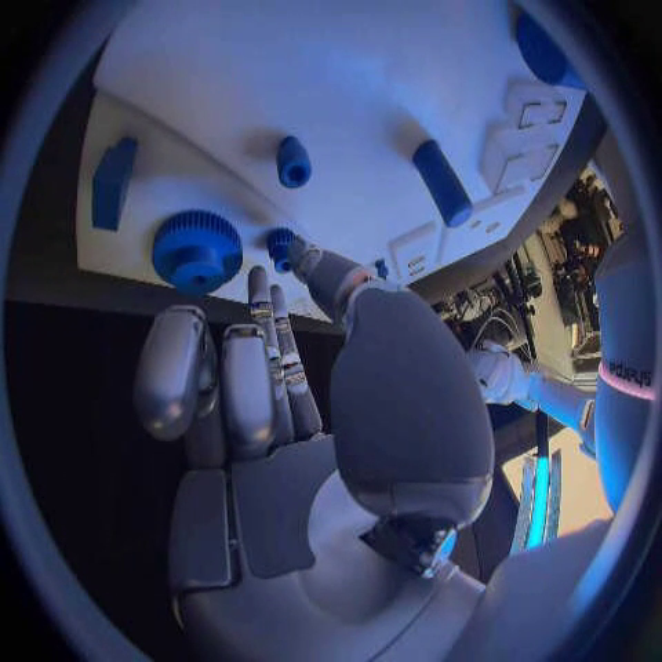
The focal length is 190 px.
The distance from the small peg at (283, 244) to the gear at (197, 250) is 2.1 inches.
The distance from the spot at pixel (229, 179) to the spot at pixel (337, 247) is 4.0 inches.
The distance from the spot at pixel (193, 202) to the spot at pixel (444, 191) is 4.9 inches.
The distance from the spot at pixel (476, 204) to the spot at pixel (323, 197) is 6.4 inches.
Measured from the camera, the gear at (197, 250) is 3.6 inches away.
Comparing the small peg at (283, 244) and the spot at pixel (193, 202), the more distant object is the small peg at (283, 244).
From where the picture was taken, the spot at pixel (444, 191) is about 2.7 inches away.
